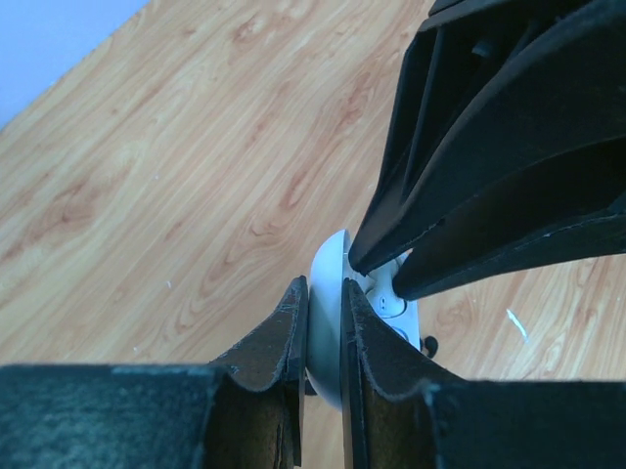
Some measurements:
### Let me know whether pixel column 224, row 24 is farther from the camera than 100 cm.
no

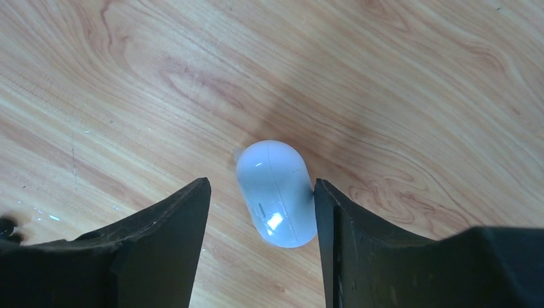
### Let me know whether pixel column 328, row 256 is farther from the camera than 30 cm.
no

